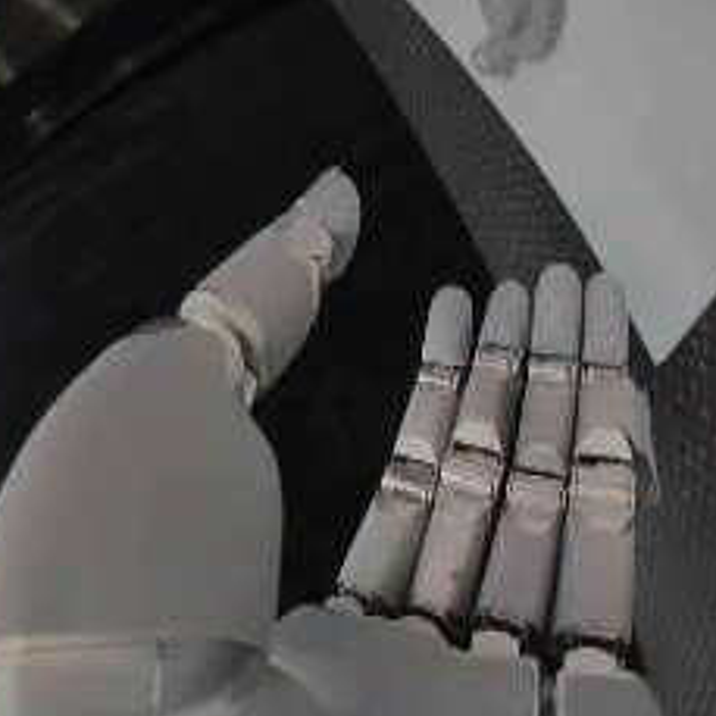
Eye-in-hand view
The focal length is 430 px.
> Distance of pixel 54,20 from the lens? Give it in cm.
The depth is 112.3 centimetres.
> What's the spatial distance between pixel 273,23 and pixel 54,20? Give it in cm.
About 85.1 centimetres apart.
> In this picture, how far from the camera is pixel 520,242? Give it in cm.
It's roughly 29.6 centimetres from the lens.
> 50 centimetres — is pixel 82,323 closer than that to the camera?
No
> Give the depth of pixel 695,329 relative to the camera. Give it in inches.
6.3 inches or so.
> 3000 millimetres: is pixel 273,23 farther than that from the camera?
No
